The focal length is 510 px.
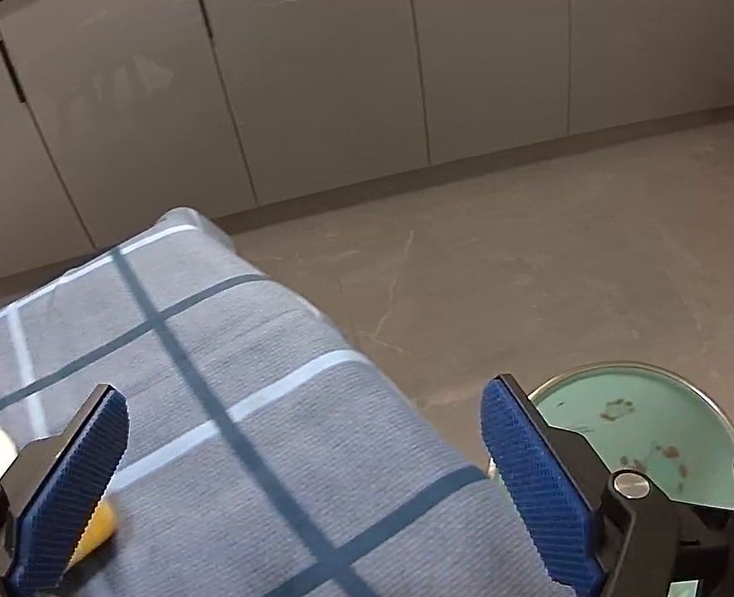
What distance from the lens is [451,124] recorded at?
116.9 cm

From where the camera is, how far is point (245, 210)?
3.907 ft

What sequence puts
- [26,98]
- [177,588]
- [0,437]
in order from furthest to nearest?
[26,98] > [0,437] > [177,588]

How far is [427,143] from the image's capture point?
46.82 inches

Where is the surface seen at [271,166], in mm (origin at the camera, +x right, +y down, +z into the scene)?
(-217, -301, 1129)

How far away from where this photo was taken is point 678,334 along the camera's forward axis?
877 millimetres

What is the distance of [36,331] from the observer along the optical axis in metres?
0.34

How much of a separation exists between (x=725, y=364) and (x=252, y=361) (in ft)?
3.01

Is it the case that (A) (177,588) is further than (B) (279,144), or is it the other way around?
(B) (279,144)

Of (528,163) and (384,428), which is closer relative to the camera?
(384,428)

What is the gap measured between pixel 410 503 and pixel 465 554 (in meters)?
0.04

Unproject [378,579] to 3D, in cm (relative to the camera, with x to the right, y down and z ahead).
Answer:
(0.8, 12.5, 20.3)

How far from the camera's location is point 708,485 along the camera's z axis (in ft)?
1.12

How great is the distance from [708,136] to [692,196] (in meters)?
0.40

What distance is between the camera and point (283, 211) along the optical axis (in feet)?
4.06

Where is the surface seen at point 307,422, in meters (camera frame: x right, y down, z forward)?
(-0.031, 0.067, 0.270)

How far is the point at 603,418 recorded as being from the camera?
0.42 meters

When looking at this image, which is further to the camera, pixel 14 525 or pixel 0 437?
pixel 0 437

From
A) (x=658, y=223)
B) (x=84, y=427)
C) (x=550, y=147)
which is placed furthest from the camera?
(x=550, y=147)

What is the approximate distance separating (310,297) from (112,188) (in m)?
0.53

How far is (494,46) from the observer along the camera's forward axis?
3.464ft

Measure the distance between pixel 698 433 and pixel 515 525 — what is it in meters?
0.26

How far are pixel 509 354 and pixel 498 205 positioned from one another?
0.45 m
